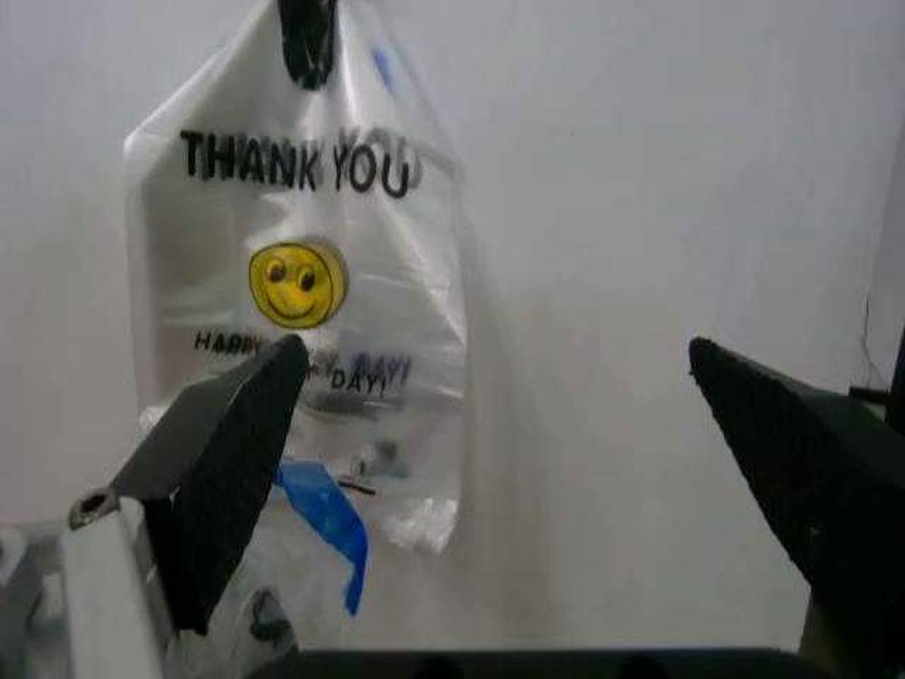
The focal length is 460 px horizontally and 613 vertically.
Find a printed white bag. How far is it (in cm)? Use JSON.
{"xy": [293, 180], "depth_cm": 43.7}
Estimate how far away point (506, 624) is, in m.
0.468
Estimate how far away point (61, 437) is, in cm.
50.7
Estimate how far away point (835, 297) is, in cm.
39.7
